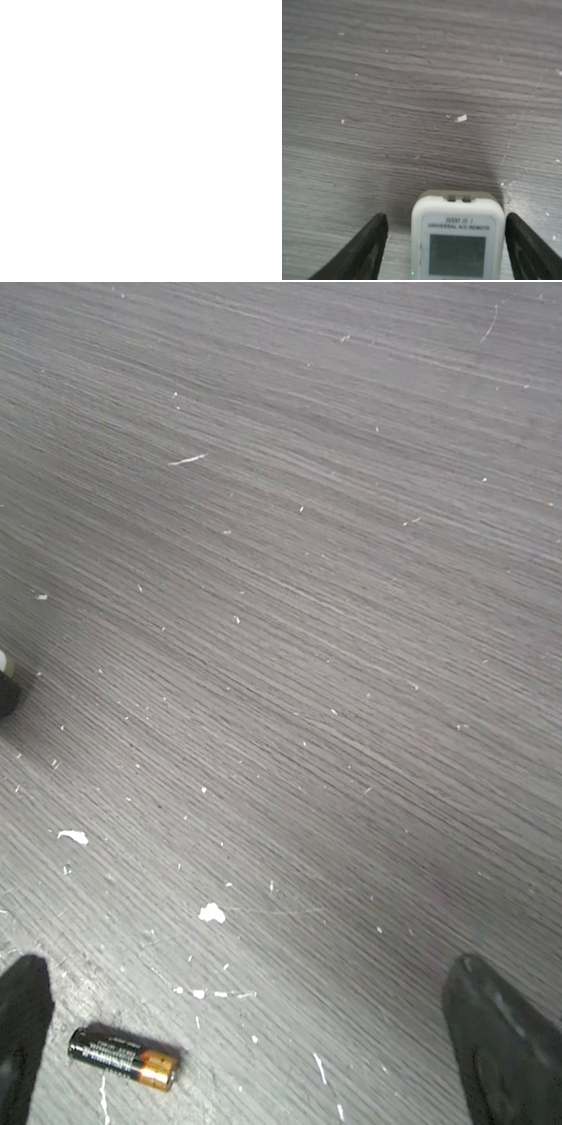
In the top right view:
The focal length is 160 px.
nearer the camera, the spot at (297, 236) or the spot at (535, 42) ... The spot at (535, 42).
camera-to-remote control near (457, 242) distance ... 8.2 cm.
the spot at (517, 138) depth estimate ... 8.9 cm.
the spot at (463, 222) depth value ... 8.0 cm.
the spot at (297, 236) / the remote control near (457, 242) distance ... 11.1 cm.
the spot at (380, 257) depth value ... 9.1 cm.
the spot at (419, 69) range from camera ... 9.1 cm.
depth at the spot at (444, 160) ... 9.8 cm.
